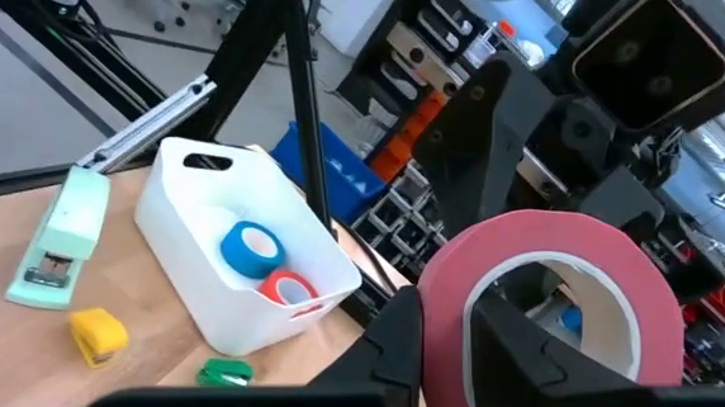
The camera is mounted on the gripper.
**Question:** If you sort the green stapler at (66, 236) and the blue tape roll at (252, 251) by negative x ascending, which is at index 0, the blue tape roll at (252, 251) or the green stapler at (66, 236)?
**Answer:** the blue tape roll

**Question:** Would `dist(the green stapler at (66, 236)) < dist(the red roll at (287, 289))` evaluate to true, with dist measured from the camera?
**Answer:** yes

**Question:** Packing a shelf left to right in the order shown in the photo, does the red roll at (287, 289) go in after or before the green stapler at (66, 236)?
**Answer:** after

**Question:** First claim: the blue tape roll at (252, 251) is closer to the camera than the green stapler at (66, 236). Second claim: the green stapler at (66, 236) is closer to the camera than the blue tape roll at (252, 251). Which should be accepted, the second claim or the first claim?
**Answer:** the second claim

